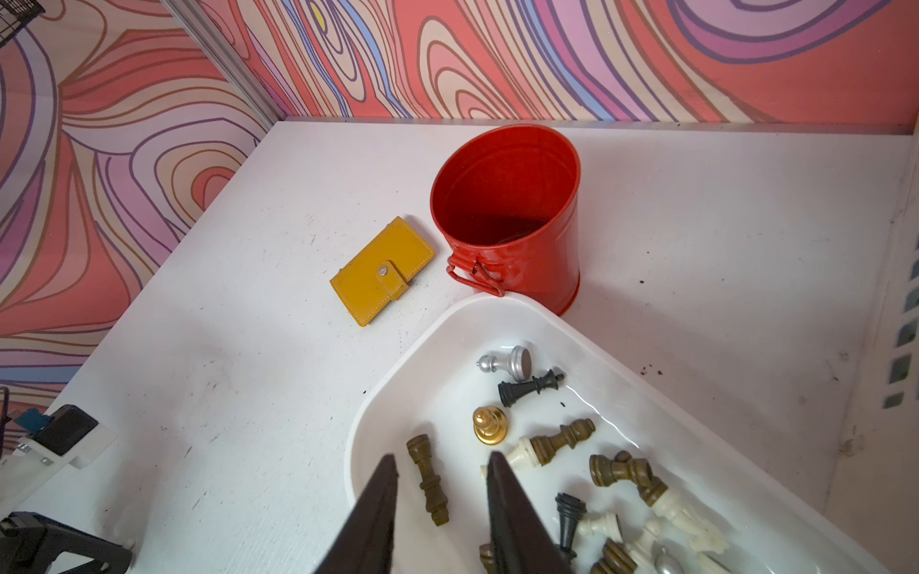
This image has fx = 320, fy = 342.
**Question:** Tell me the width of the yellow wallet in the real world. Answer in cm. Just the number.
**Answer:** 11

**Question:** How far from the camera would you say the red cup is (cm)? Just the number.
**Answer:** 25

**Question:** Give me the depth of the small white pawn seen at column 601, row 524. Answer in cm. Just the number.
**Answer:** 19

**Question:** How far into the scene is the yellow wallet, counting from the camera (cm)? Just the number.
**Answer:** 35

